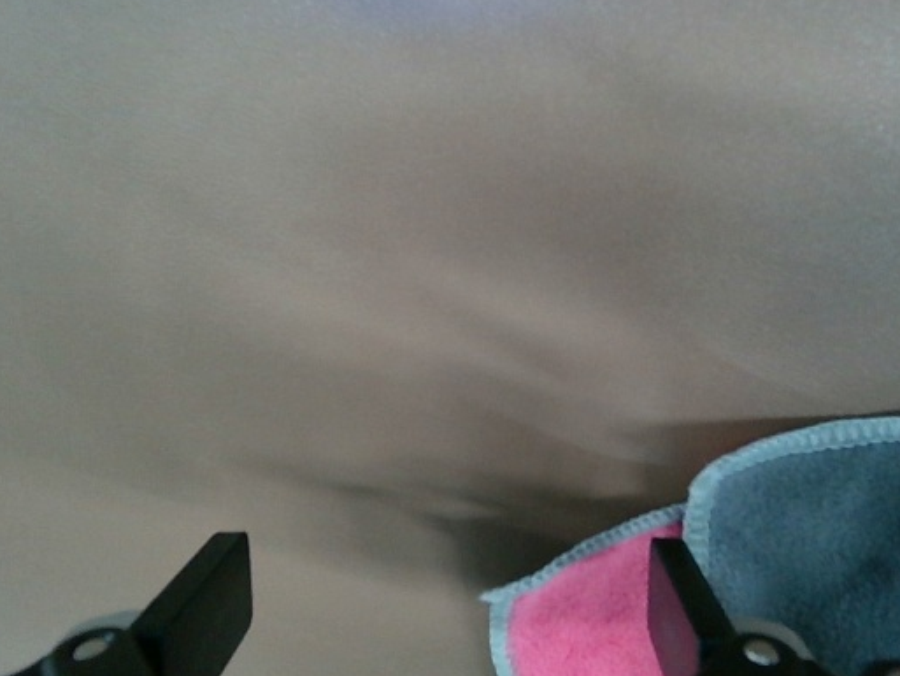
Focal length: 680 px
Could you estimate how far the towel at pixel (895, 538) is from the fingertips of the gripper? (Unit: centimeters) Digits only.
10.2
